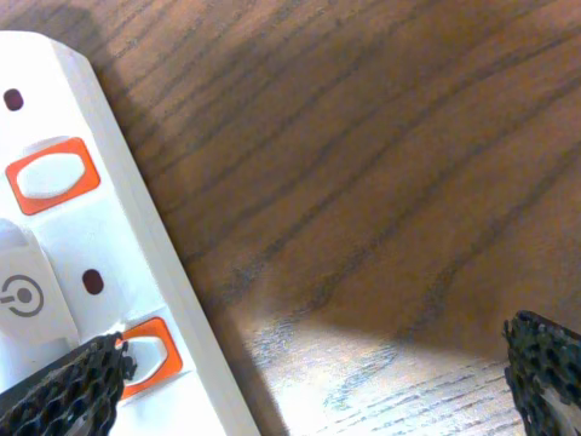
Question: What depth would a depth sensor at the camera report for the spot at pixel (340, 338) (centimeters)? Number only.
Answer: 11.3

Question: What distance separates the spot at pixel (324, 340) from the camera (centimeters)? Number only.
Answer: 11.4

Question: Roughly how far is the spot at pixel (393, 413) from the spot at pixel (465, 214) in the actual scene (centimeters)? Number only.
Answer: 5.9

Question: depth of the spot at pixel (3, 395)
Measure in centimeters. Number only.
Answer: 6.8

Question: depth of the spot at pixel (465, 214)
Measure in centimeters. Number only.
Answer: 10.5

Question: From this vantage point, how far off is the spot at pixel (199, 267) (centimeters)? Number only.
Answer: 12.2

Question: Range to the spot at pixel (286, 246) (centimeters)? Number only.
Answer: 11.6

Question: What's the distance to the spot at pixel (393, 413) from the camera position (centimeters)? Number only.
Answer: 11.0

